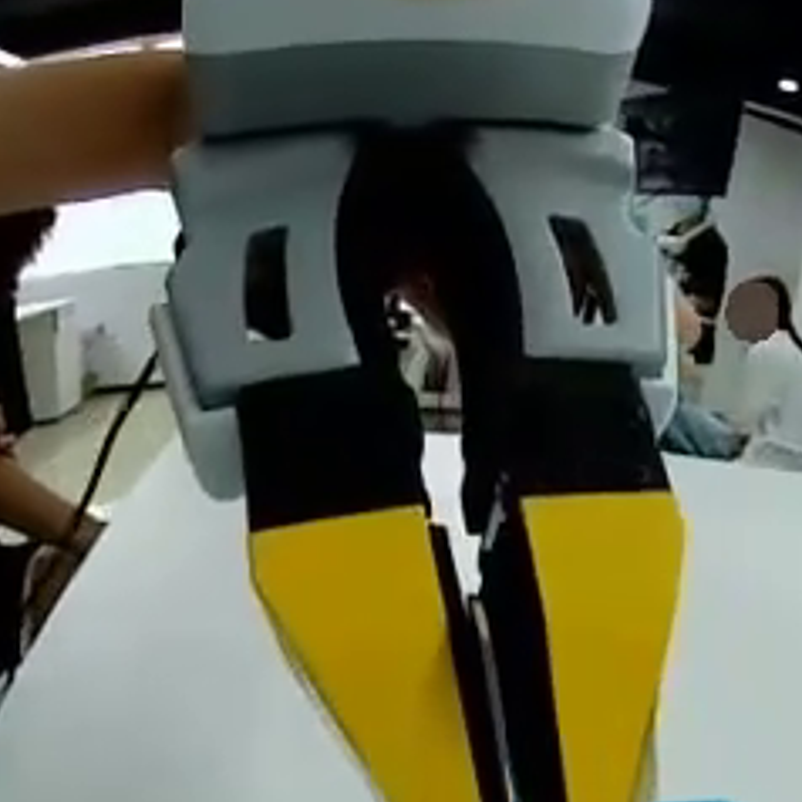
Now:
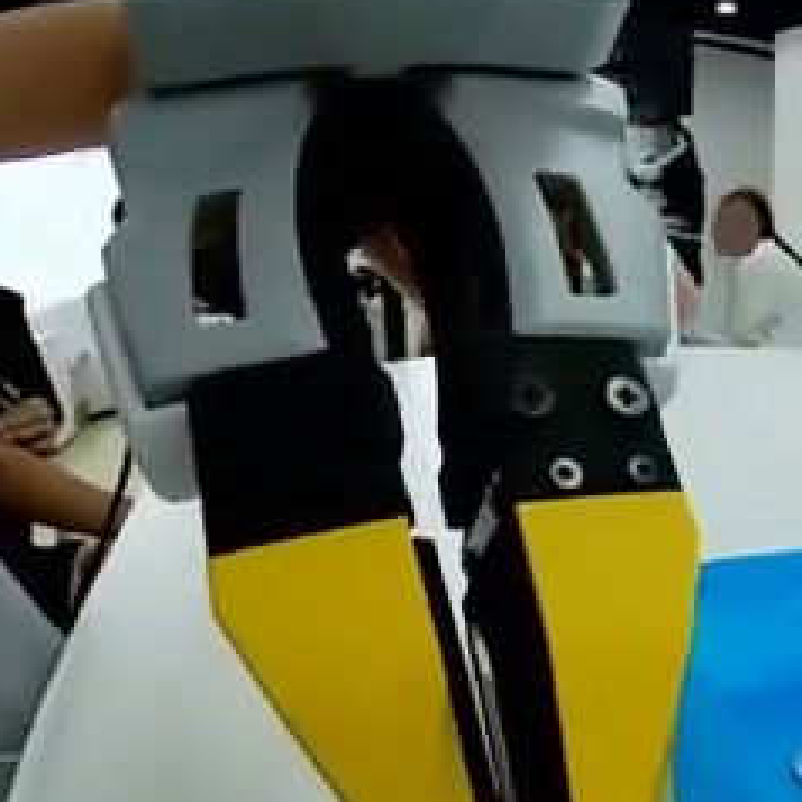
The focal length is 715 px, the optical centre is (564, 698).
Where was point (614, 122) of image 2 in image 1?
moved
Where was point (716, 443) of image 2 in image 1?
hidden
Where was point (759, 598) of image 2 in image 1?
out of view
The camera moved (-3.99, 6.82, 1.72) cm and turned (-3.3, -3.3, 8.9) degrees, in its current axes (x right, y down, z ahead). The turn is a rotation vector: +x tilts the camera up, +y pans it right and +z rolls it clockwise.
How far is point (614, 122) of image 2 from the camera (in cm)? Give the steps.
Match in image 1: it moved, so can't triangulate
Estimated depth ≈ 8.8 cm
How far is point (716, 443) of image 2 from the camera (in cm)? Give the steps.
Match in image 1: hidden, so can't triangulate
Estimated depth ≈ 50.7 cm
